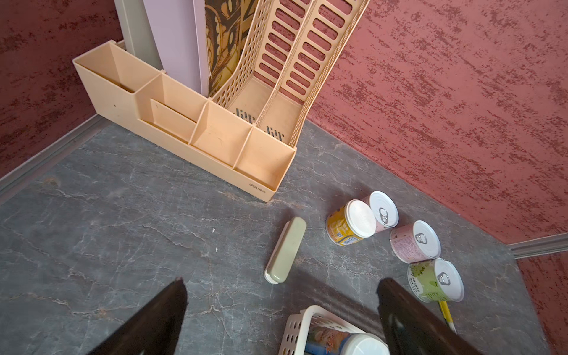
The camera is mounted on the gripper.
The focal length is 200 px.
[INFO] the basket located at (233, 132) forward offset from the jaw tips along the gripper's axis: 11.3 inches
[INFO] the basket located at (233, 132) lateral position vs fingertips: Left 3.4 inches
